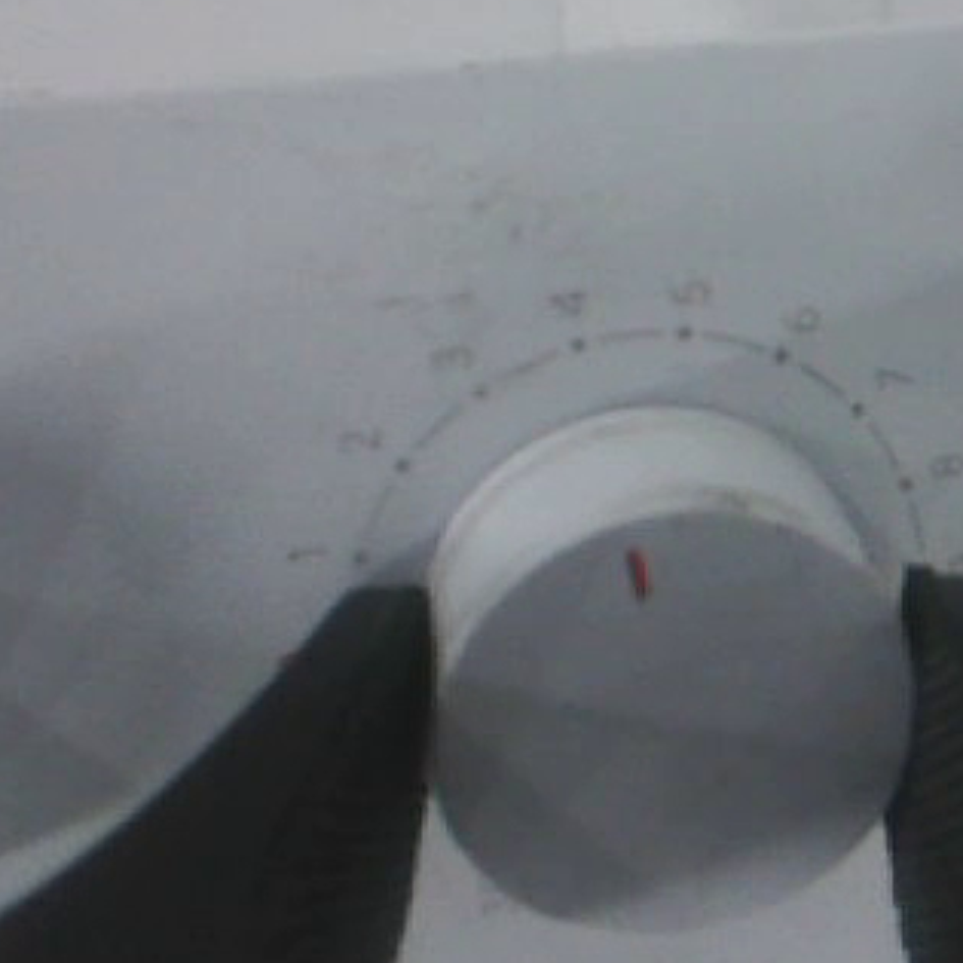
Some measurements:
Question: How broad is the white dial? Reply in plain English.
Answer: Edge to edge, the white dial spans 3.5 centimetres.

Question: Depth to the white dial, please. Reply in plain English.
Answer: The depth of the white dial is 11.0 centimetres.

